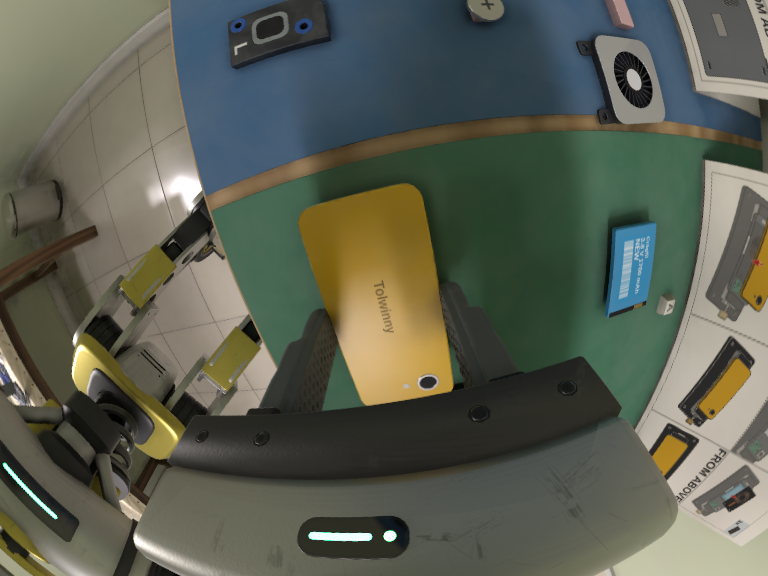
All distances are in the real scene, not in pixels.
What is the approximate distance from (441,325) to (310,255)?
0.074m

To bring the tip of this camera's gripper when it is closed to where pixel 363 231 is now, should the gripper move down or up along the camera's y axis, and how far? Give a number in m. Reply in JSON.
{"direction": "up", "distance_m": 0.038}

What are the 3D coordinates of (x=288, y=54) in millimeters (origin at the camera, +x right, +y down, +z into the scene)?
(-51, -126, 116)

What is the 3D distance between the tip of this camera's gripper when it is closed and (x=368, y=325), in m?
0.012

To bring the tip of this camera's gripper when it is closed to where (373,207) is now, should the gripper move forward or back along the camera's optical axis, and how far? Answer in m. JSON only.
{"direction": "back", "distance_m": 0.029}

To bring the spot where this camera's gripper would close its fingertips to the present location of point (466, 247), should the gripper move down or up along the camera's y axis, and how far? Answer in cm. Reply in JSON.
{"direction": "up", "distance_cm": 3.6}

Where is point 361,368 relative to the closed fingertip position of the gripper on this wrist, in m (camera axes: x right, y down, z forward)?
(-0.014, 0.033, 0.008)

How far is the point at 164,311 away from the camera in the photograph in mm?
1118

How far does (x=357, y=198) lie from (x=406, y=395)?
117mm

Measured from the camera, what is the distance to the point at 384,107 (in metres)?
0.130

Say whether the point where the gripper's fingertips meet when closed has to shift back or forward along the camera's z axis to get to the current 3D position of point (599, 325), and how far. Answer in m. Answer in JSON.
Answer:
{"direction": "forward", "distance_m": 0.032}

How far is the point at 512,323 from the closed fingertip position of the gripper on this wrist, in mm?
91

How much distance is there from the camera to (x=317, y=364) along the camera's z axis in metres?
0.118

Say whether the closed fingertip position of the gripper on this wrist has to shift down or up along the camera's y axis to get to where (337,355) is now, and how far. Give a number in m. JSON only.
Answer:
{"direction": "down", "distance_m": 0.033}

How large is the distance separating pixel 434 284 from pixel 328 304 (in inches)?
2.09

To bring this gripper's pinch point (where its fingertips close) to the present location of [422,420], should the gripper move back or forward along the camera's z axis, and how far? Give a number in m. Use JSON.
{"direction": "back", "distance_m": 0.095}

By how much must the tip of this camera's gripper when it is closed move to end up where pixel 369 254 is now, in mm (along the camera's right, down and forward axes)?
(-8, -28, -20)

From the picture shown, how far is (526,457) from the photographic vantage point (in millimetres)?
41

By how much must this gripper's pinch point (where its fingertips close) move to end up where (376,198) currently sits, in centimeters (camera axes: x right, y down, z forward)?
(-0.5, -5.1, -3.0)

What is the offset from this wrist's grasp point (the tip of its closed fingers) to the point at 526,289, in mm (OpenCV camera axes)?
(90, -12, 20)
